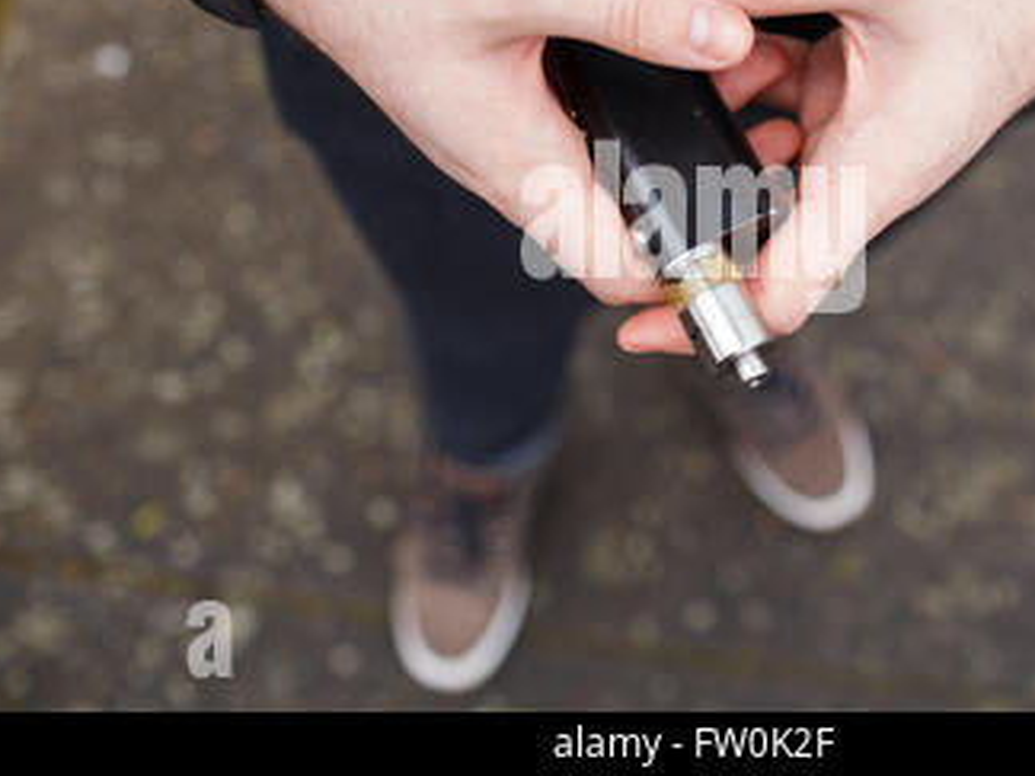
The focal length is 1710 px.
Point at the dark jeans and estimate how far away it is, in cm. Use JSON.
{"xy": [439, 266], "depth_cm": 114.0}
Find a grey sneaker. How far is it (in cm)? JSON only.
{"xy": [461, 576], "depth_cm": 144.0}
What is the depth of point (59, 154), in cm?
160.9
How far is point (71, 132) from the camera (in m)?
1.619
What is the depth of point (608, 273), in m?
0.897
